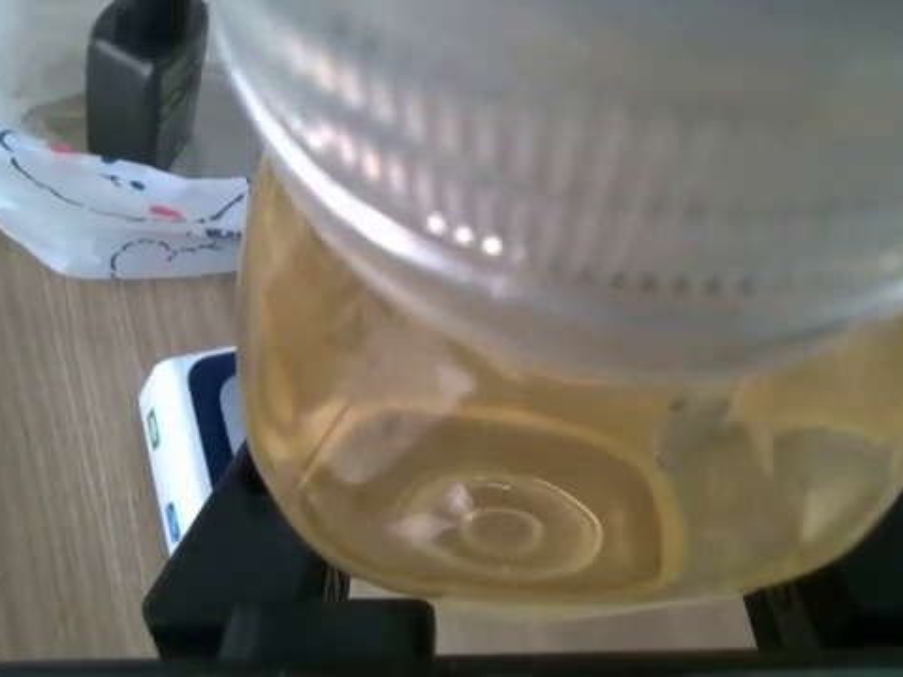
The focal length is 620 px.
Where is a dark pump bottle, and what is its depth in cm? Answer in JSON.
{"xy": [147, 31], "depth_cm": 30.6}
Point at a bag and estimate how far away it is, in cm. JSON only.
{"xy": [115, 219], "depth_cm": 31.2}
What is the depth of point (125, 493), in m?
0.28
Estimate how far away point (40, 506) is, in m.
0.26
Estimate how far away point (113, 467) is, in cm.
28.0
